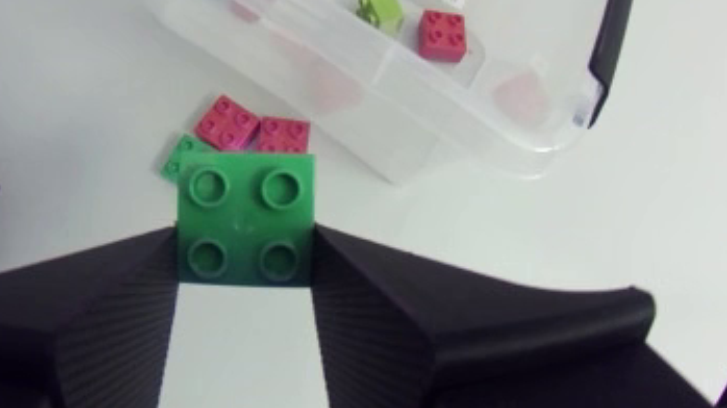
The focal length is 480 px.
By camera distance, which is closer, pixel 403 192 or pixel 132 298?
pixel 132 298

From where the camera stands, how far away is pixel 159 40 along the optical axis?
0.314m

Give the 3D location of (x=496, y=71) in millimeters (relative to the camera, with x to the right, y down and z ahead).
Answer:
(107, -97, 350)

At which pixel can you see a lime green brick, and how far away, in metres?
(380,5), 0.308 metres

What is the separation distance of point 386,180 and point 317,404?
15.5cm

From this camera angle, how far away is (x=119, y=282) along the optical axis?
0.059 m

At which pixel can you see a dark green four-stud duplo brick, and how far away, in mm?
(246, 209), 100 mm

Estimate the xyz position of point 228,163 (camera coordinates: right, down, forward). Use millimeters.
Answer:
(-29, -9, 99)

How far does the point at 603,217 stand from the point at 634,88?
12.6 centimetres

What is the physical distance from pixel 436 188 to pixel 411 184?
0.068 feet

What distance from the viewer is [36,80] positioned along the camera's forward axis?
292 millimetres

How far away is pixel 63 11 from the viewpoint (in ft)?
1.002

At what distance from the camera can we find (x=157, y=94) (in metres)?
0.307

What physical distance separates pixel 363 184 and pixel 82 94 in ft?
0.707

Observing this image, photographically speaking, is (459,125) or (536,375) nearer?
(536,375)

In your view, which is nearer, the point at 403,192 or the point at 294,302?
the point at 294,302

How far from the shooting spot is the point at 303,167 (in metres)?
0.102

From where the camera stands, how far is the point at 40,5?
303 millimetres

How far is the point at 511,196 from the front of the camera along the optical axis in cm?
33.3
